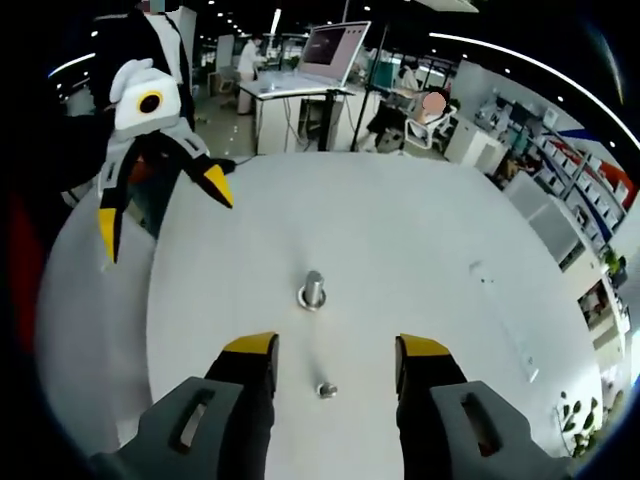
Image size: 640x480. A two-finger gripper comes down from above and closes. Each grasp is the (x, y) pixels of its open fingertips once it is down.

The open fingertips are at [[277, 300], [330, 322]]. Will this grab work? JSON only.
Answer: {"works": false, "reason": "misses"}

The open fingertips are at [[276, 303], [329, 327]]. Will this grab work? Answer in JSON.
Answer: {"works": false, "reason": "misses"}

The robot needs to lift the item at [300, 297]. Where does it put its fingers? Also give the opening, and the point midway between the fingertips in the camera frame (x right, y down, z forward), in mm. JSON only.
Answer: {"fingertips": [[288, 295], [335, 284]], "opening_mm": 58, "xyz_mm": [-20, 54, 249]}

